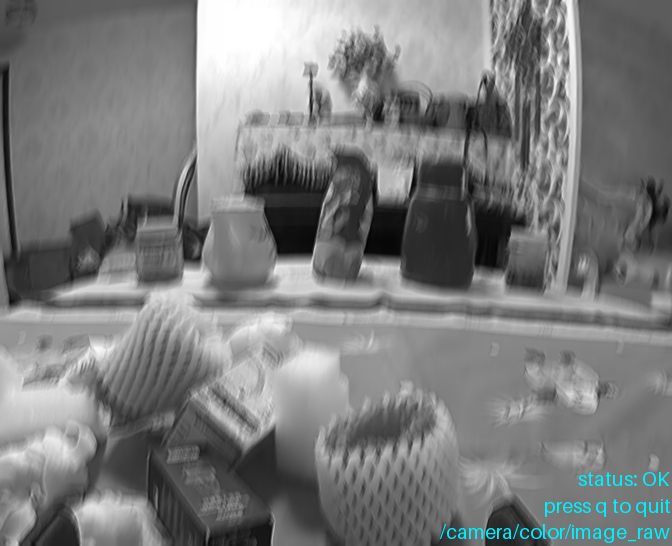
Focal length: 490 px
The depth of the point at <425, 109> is 2.792 m.
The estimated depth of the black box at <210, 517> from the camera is 0.209 m.
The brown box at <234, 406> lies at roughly 0.296 m from the camera.
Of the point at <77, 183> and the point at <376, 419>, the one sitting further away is the point at <77, 183>.
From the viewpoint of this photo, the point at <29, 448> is 0.236 m away.
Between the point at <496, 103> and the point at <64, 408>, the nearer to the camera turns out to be the point at <64, 408>.
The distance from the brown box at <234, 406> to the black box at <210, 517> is 0.093 m.
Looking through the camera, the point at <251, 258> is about 0.791 m away.
